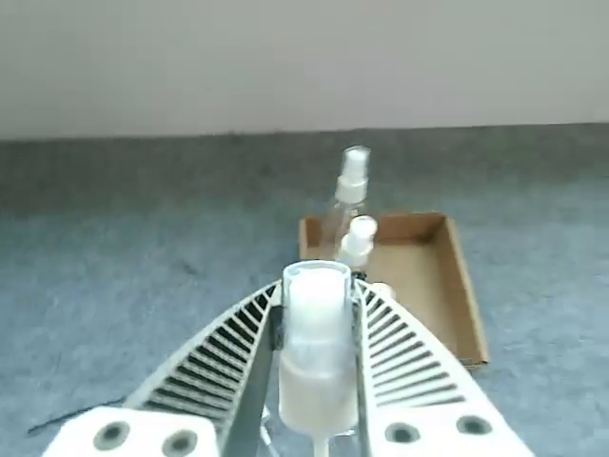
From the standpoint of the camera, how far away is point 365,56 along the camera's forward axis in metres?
0.47

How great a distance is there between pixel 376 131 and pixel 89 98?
0.34 m

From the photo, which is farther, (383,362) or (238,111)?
(238,111)

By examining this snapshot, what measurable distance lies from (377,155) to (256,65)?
0.589 ft

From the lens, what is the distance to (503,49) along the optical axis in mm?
472

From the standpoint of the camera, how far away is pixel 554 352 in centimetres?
40.5

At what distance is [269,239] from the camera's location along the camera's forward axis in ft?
1.51

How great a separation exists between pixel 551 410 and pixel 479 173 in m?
0.27

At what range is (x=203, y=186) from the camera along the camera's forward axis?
49.6cm

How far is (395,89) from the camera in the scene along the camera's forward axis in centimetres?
50.7

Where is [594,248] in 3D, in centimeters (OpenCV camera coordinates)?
(31.7, 2.3, 47.1)

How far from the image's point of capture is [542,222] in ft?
1.60

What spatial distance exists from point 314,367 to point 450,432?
0.05m

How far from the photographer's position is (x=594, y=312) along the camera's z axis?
429 mm

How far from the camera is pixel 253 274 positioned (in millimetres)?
437

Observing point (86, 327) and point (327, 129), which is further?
point (327, 129)

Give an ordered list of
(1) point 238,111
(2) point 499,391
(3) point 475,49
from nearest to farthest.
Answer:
(2) point 499,391 → (3) point 475,49 → (1) point 238,111

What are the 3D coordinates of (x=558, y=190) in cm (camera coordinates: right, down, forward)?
(30.3, -4.4, 51.5)

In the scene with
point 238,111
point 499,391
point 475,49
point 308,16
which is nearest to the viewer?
point 499,391

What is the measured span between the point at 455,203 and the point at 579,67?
0.703ft

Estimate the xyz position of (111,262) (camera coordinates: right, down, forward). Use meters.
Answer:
(-0.196, 0.035, 0.438)

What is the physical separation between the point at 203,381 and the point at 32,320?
1.276 feet

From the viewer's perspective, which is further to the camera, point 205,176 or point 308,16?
point 205,176
